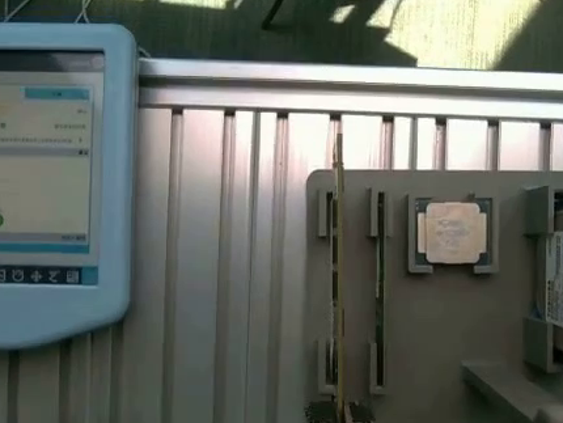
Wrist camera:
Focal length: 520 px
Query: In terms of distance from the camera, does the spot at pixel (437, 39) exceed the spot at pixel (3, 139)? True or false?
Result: True
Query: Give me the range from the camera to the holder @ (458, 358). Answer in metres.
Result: Approximately 0.368 meters
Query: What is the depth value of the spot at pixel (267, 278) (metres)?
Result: Approximately 0.387 meters
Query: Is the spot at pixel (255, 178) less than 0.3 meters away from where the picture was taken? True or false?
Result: False
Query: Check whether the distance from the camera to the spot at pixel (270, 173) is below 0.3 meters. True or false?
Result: False
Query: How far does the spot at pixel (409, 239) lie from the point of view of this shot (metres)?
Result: Approximately 0.364 meters
